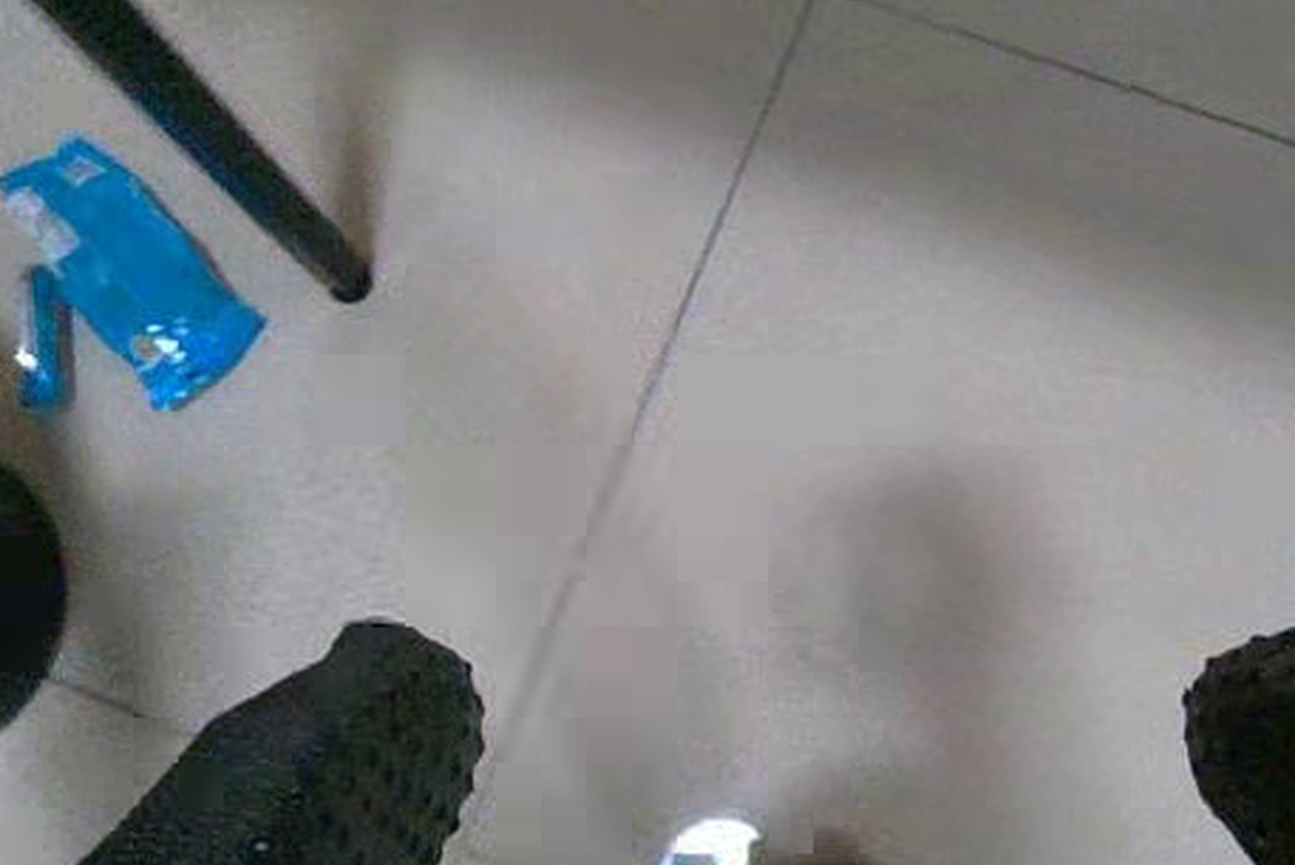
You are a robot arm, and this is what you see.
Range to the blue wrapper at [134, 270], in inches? 24.2in
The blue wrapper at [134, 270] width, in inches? 2.8in
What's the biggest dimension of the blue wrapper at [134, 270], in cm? 15.4cm
